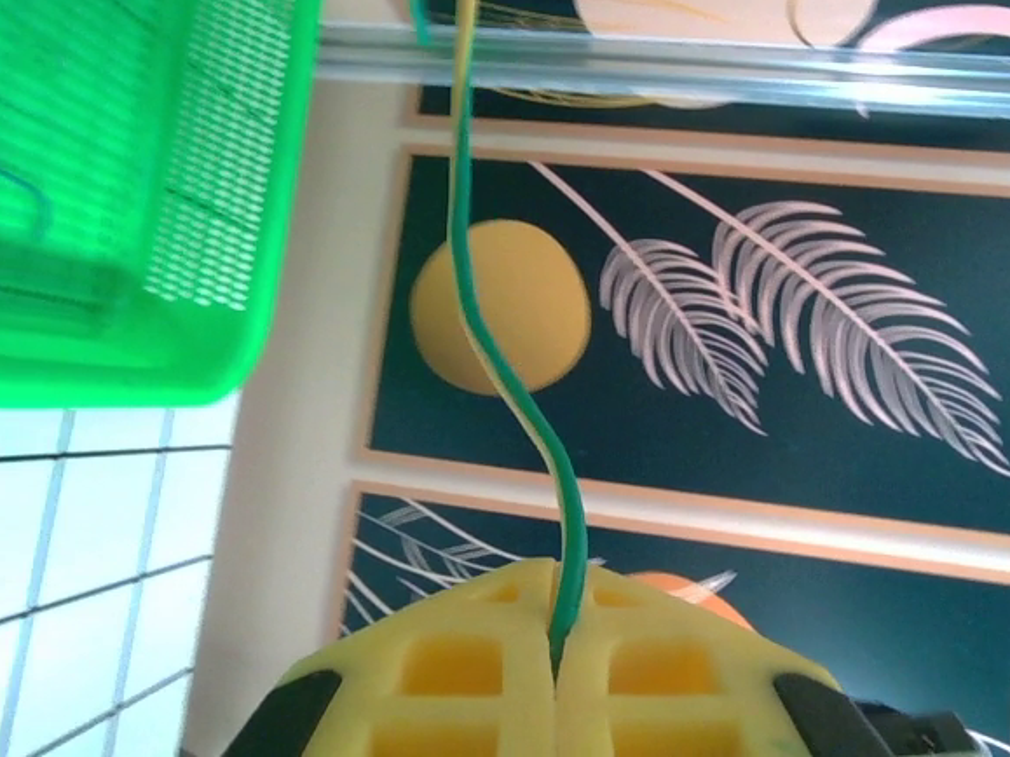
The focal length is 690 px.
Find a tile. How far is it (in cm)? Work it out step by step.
Location: (105, 491)
Edges: (87, 589), (111, 457)
Size in the image = √((111 - 87)² + (589 - 457)²) = 134 px
True size ≈ 9.4 cm
Depth = focal length × true size / size in the image = 690 × 9.4 / 134 = 48.4 cm
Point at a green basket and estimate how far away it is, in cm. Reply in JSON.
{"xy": [156, 40], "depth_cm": 48.4}
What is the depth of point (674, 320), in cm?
66.7
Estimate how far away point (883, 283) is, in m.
0.643
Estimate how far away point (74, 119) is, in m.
0.425
